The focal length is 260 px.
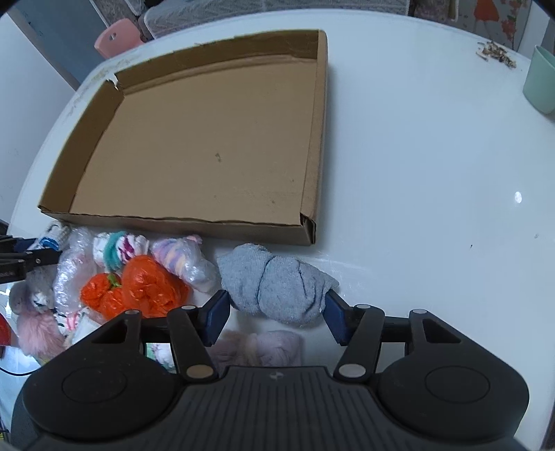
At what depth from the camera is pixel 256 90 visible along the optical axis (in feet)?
0.773

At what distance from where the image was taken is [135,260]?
0.570ft

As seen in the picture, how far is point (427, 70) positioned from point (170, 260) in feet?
1.076

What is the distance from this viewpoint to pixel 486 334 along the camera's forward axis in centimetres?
12.8

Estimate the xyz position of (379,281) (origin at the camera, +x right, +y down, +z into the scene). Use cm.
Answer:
(6.9, 2.9, 16.0)

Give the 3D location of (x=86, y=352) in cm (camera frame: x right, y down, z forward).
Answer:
(-5.4, 3.3, 5.3)

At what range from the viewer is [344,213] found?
180 millimetres

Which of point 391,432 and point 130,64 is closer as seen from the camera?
point 391,432

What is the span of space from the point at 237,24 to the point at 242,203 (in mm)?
358

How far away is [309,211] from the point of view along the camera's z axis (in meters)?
0.132

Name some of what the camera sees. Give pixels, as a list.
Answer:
- empty shallow cardboard tray (314, 139)
- mint cup (541, 83)

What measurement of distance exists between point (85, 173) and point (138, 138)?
98 millimetres

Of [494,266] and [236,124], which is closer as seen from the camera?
[494,266]

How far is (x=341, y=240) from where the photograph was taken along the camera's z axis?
0.175 metres

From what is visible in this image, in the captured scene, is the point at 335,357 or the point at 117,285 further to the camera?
the point at 117,285

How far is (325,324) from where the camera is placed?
0.159 m

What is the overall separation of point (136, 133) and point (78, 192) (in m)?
0.112

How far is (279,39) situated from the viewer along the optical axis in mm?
219
